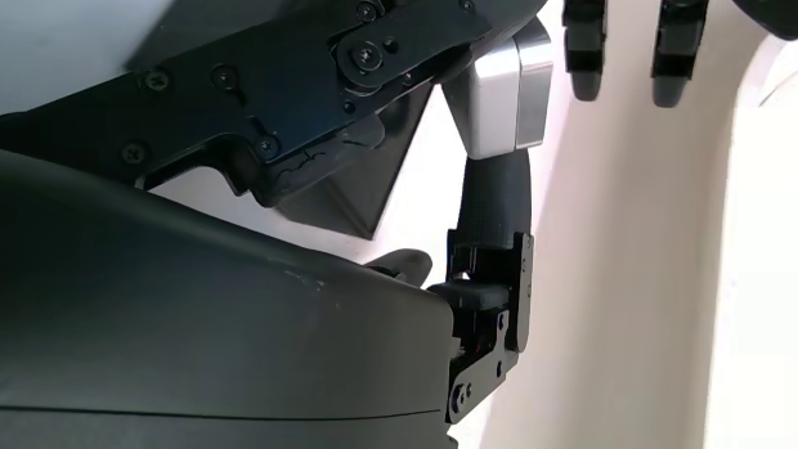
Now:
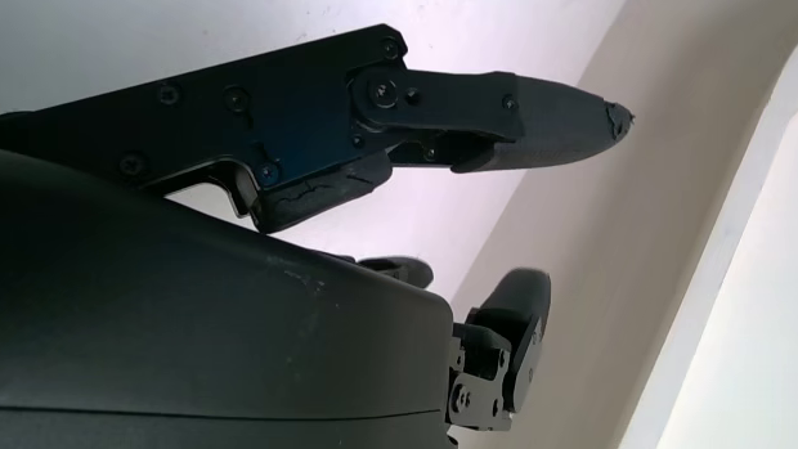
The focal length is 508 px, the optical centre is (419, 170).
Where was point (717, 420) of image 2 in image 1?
out of view
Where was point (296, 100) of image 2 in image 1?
on the gripper
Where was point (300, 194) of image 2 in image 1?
on the gripper
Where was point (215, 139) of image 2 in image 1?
on the gripper
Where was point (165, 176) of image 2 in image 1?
on the gripper
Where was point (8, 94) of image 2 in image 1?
out of view
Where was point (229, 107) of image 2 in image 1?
on the gripper
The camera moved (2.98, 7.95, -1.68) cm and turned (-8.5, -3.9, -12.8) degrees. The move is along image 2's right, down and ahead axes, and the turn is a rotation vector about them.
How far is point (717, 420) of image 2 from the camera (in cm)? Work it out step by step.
Same point in image 1: out of view, so can't triangulate
Depth by eye ≈ 81.7 cm
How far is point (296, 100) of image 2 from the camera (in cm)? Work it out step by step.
Same point in image 1: it moves with the camera, so can't triangulate
Depth by eye ≈ 8.2 cm
